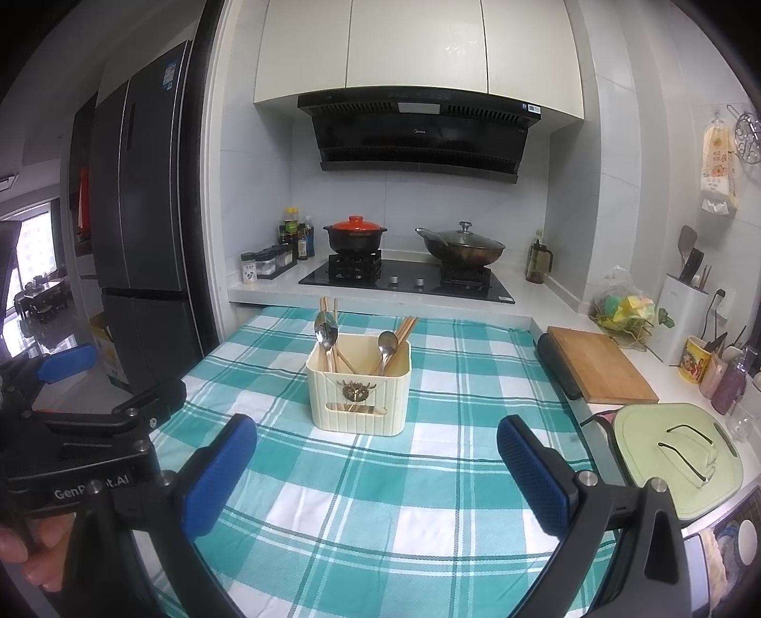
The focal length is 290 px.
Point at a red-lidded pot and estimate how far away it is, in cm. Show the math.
Location: (350, 236)
Edges: (328, 234), (381, 234)
Apparent size = 381 − 328 = 53 px
Physical size ≈ 19.6 cm
Distance from the camera = focal length × physical size ÷ apparent size = 290 × 19.6 ÷ 53 = 107.2 cm
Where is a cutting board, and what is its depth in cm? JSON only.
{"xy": [606, 376], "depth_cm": 46.5}
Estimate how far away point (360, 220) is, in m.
1.062
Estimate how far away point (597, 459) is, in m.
0.346
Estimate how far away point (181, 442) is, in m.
0.395
